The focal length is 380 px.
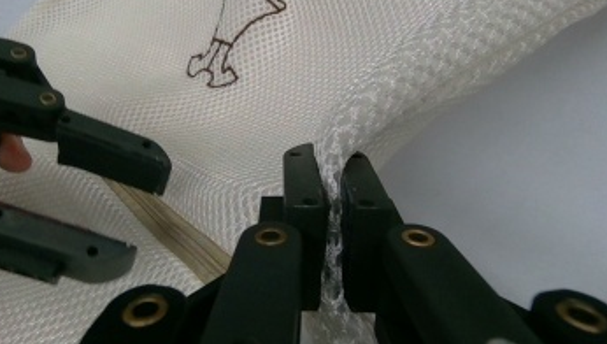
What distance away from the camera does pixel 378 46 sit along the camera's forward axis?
0.197 meters

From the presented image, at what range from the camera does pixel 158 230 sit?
17.8cm

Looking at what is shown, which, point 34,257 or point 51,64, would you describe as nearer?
point 34,257

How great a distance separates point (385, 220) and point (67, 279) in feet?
0.493

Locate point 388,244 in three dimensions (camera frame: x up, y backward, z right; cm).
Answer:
(-1.3, -7.1, 1.6)

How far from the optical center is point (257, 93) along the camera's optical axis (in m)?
0.215

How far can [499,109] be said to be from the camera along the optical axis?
18.4cm

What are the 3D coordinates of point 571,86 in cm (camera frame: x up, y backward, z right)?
(4.1, -18.6, 12.8)

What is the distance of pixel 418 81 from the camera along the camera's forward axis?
108mm

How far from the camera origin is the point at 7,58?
0.131 metres

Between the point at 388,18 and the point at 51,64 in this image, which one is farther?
the point at 51,64

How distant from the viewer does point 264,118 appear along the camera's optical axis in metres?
0.205

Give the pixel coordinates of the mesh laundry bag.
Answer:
(407, 50)

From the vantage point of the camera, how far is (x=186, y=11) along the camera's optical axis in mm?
268

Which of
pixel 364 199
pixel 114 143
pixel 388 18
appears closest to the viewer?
pixel 364 199

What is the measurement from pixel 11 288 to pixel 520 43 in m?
0.222

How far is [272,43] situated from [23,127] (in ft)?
0.460

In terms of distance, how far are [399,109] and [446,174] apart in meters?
0.077
